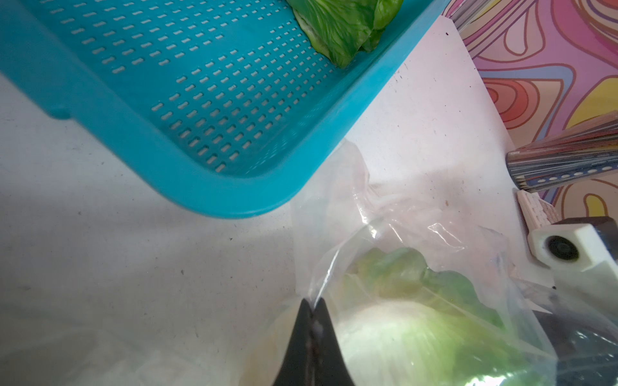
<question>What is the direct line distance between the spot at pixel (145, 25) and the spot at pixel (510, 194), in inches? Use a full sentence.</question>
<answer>The direct distance between the spot at pixel (145, 25) and the spot at pixel (510, 194) works out to 22.2 inches.</answer>
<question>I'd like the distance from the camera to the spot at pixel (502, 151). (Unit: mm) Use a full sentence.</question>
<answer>The spot at pixel (502, 151) is at a depth of 433 millimeters.</answer>
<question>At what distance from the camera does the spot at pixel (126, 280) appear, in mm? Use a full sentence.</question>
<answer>In camera coordinates, the spot at pixel (126, 280) has a depth of 130 millimeters.</answer>
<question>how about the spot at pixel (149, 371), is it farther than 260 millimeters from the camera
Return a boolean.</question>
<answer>false</answer>
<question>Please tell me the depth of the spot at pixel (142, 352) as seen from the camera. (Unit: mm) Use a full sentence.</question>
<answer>In this image, the depth of the spot at pixel (142, 352) is roughly 125 millimeters.</answer>
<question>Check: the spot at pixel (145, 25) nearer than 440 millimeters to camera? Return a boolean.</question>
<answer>true</answer>
